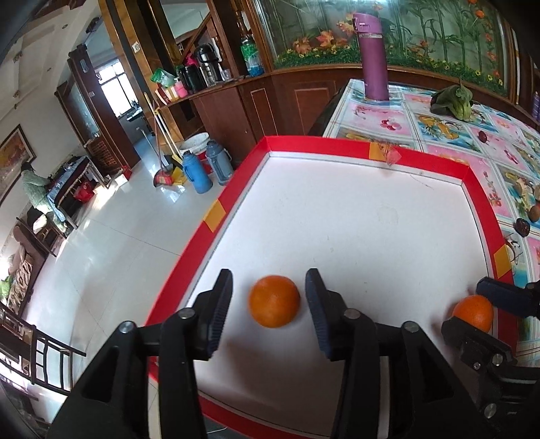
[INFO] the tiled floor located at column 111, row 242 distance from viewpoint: 157 centimeters
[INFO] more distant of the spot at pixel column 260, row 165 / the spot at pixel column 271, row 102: the spot at pixel column 271, row 102
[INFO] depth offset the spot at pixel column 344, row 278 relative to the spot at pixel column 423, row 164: -4 centimeters
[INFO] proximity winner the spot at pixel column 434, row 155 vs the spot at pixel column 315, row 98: the spot at pixel column 434, row 155
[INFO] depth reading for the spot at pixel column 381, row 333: 6 centimeters
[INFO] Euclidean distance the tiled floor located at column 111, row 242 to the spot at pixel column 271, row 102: 186 centimeters
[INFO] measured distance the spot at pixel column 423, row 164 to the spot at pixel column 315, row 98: 122 centimeters
